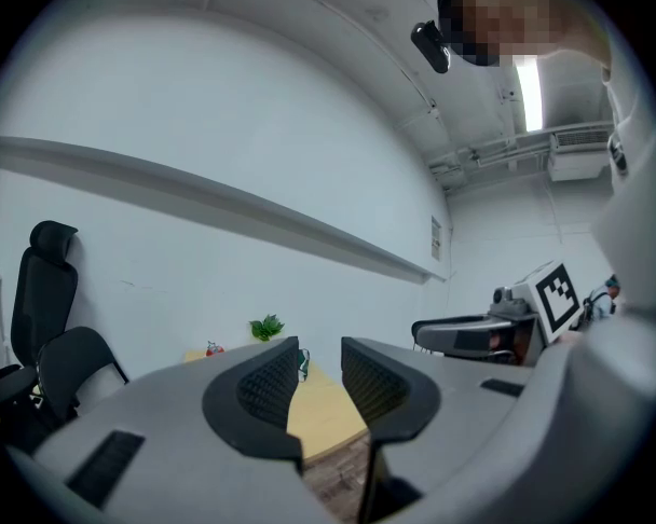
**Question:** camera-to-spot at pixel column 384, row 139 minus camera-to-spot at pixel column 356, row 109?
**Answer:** About 23.0 centimetres.

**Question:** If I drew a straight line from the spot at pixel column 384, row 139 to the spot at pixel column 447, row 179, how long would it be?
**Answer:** Roughly 184.2 centimetres.

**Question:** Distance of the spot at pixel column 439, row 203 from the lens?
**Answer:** Approximately 230.8 centimetres.

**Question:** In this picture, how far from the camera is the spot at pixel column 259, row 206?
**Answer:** Roughly 77.5 centimetres from the viewpoint.

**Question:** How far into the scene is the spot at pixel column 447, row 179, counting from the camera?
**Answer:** 234.2 centimetres, roughly.

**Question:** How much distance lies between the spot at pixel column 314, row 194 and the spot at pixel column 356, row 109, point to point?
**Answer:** Roughly 111.9 centimetres.

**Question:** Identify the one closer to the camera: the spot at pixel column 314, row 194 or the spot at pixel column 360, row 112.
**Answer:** The spot at pixel column 314, row 194 is nearer the lens.

